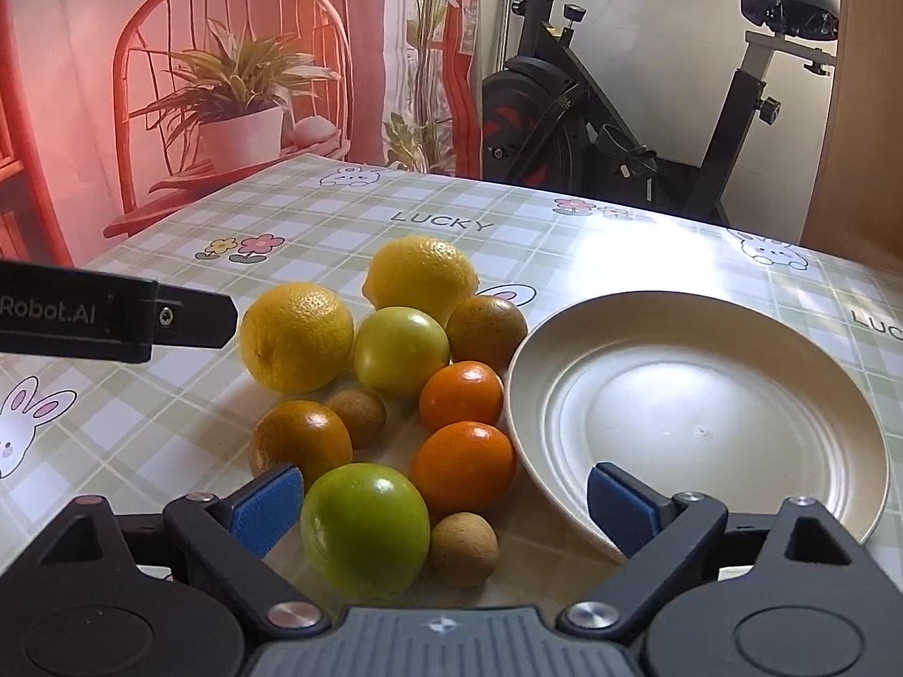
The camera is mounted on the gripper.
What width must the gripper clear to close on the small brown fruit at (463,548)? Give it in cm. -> 2.4
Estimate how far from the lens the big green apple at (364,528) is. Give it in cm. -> 15.1
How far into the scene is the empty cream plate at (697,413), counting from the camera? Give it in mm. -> 228
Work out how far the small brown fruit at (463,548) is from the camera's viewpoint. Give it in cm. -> 16.0
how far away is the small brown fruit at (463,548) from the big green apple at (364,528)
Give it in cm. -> 3.4
